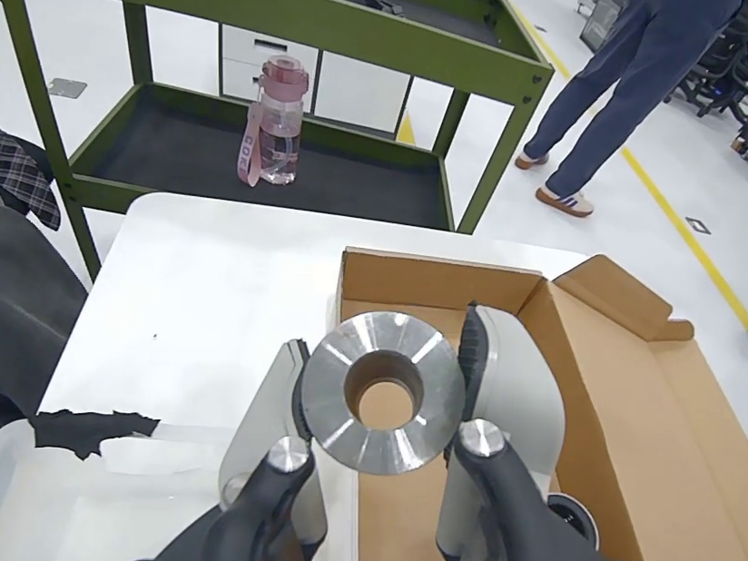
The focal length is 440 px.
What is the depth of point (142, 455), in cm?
26.2
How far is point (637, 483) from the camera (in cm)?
33.5
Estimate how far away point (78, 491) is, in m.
0.30
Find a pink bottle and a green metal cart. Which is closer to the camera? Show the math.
Pink bottle: pixel (275, 121), depth ≈ 75.7 cm
Green metal cart: pixel (243, 0), depth ≈ 47.3 cm
Depths: 47.3 < 75.7
Closer: green metal cart
